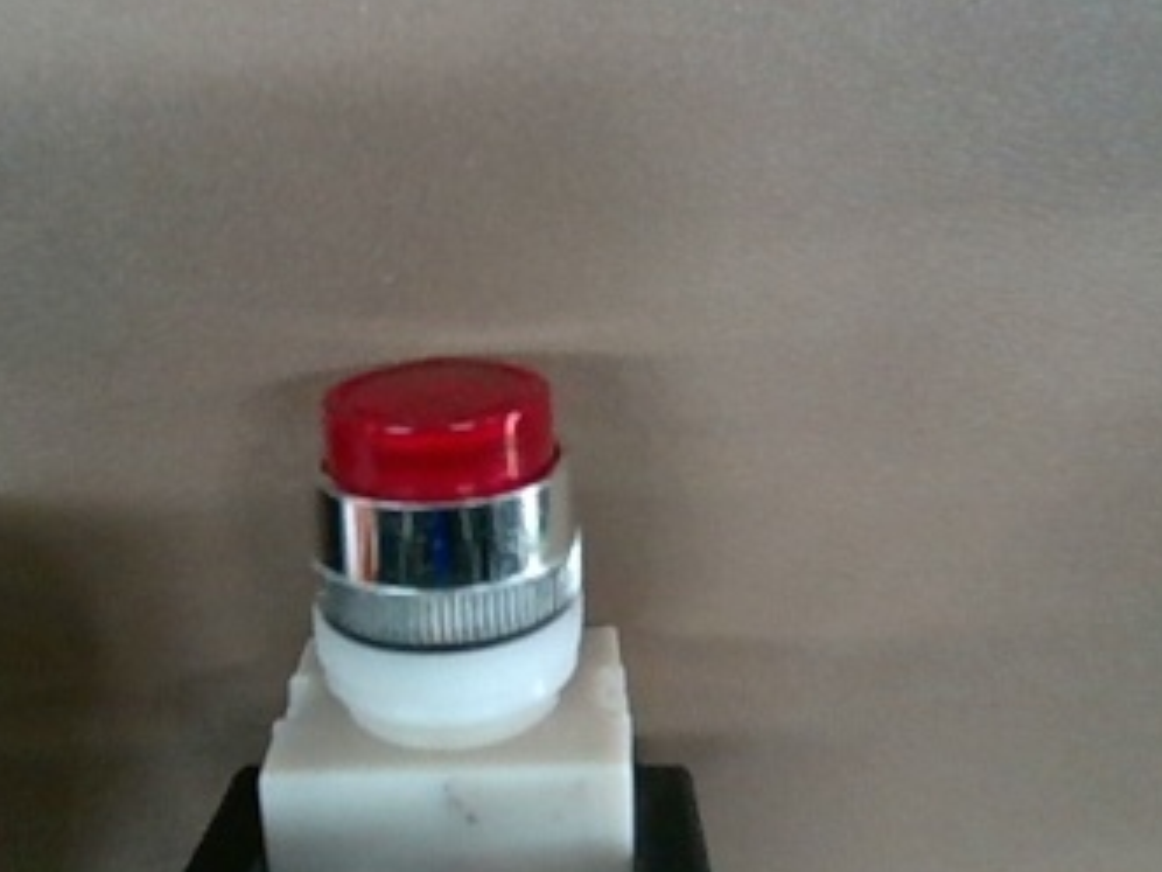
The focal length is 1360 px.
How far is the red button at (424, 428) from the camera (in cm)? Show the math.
Physical size ≈ 2.1 cm
Edge pixels: (327, 428), (551, 428)
Apparent size = 551 - 327 = 224 px
Depth = focal length × physical size / apparent size = 1360 × 2.1 / 224 = 12.8 cm
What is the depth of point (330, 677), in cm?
13.6
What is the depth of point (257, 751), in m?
0.160
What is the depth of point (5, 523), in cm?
15.3
